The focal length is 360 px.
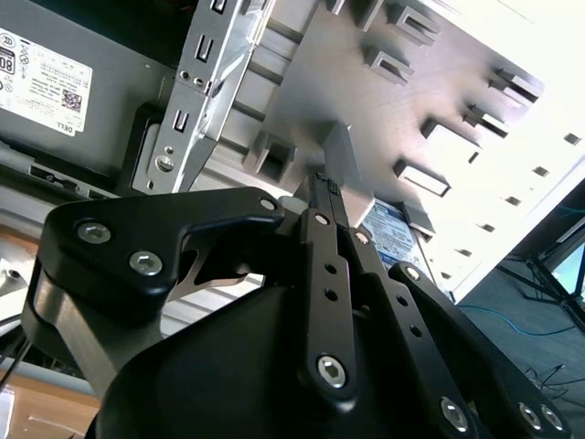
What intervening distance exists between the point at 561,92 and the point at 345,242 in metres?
0.335

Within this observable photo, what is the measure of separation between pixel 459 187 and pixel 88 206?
37.3 cm

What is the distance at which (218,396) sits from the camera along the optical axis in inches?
2.32

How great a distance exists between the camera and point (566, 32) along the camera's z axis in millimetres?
304

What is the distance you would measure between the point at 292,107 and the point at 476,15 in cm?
17.2

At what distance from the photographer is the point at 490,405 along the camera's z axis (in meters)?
0.083

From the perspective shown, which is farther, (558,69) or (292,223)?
(558,69)

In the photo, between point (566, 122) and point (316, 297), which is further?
point (566, 122)

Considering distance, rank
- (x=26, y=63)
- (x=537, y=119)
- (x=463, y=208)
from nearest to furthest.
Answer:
(x=26, y=63) → (x=537, y=119) → (x=463, y=208)

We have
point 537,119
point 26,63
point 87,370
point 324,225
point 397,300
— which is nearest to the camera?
point 87,370

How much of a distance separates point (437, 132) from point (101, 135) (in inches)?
11.08

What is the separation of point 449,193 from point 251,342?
349 mm

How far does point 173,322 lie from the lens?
1.681ft

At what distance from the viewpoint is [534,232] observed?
1.270 meters

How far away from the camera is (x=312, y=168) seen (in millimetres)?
375

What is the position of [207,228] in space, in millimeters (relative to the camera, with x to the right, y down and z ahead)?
(-22, 3, 95)

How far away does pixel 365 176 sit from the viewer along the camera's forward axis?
376 mm

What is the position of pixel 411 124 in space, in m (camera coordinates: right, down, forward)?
(0.115, -0.089, 0.345)

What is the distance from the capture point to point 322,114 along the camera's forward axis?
0.344 metres

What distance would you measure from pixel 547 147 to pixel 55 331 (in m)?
0.427

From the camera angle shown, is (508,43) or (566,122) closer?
(508,43)

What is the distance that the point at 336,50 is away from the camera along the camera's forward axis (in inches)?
12.38

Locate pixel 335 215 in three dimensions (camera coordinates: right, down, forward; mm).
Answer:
(16, -1, 133)
